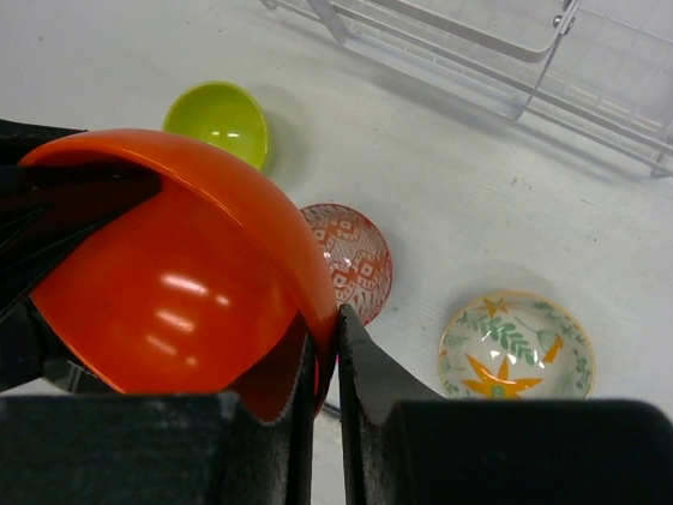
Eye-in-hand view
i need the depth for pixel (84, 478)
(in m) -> 0.031
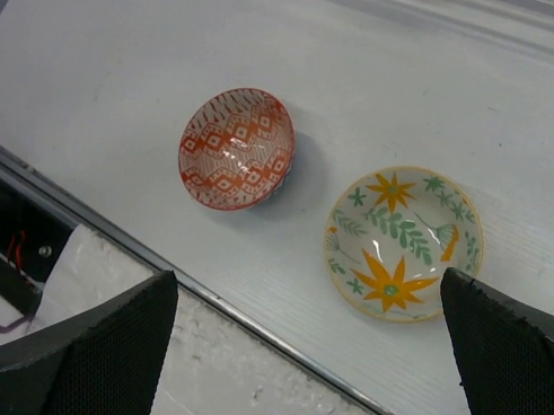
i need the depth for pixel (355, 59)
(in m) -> 0.443
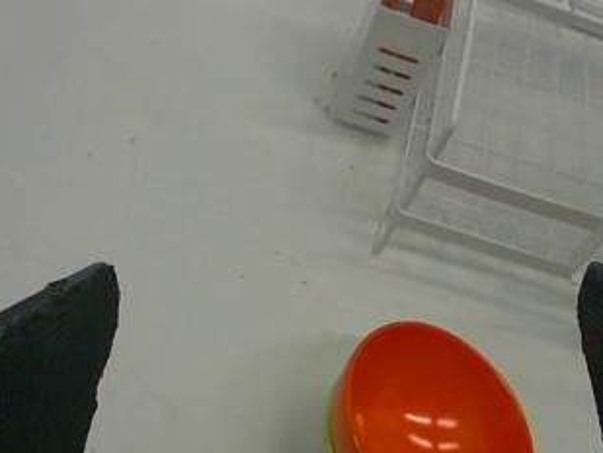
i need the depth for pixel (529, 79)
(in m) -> 0.637
